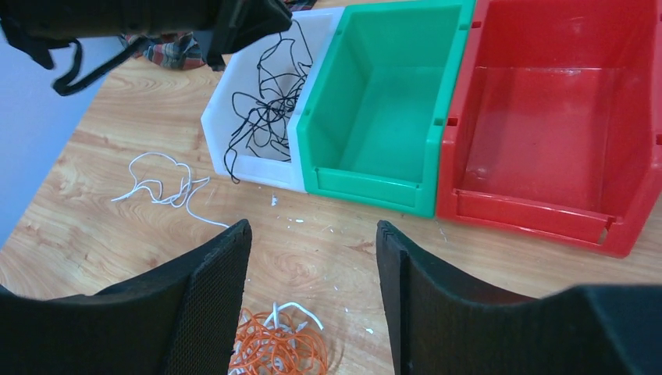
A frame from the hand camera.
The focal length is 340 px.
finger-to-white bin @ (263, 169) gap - 201 millimeters
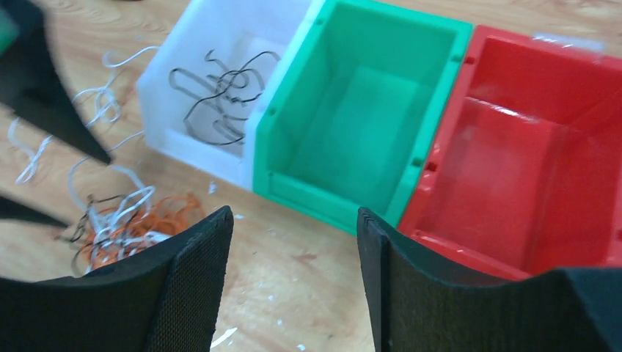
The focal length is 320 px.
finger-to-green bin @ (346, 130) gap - 179 millimeters
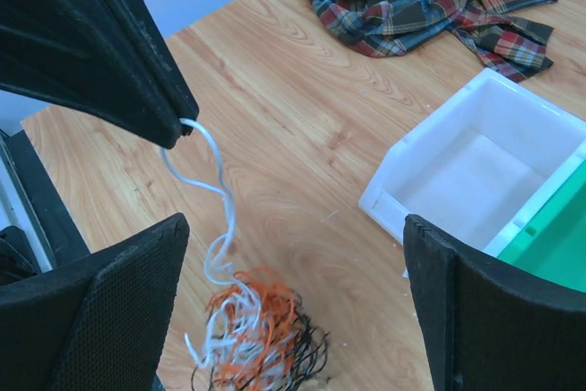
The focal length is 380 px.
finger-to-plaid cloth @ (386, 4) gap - 447 millimeters
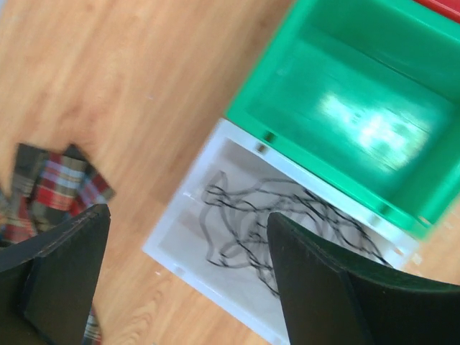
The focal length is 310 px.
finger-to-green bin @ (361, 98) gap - 210 millimeters
